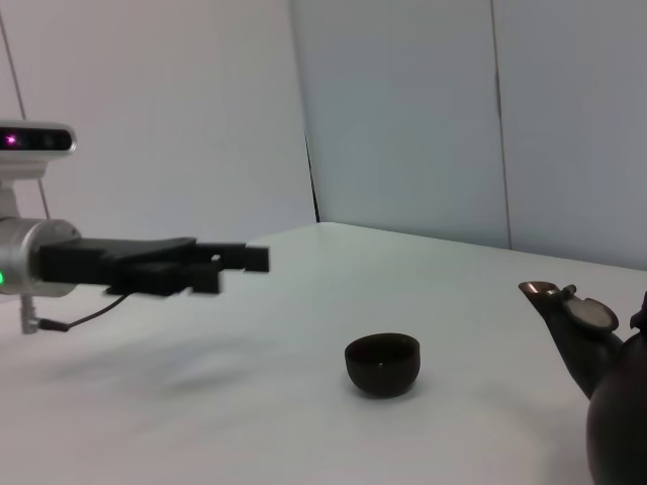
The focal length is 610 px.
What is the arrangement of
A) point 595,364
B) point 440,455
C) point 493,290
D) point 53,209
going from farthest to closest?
point 53,209 → point 493,290 → point 440,455 → point 595,364

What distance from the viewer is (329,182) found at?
966mm

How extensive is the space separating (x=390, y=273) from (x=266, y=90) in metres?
0.396

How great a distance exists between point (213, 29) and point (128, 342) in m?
0.481

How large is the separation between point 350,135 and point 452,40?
9.28 inches

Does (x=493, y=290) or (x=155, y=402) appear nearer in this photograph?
(x=155, y=402)

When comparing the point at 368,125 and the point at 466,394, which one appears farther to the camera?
the point at 368,125

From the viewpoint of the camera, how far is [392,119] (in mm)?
812

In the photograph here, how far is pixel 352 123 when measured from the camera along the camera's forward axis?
882mm

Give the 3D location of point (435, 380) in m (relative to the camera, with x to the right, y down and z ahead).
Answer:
(0.072, 0.094, 0.423)

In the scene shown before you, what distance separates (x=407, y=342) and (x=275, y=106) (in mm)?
602

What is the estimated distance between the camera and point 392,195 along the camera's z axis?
2.804 feet

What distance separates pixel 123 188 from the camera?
2.653 feet

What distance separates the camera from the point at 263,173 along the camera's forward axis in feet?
3.079

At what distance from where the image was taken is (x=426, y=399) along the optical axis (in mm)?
398

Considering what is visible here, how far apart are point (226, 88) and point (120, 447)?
60.4 cm

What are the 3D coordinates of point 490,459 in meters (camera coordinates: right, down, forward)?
(0.085, 0.114, 0.328)

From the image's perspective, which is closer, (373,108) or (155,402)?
(155,402)

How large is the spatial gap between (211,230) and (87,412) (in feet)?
1.550

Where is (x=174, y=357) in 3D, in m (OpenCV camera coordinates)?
(-0.133, 0.097, 0.526)

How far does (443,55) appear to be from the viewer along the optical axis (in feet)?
2.339

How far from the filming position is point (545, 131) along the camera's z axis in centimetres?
63.2

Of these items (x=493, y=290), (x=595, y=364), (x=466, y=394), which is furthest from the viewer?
(x=493, y=290)
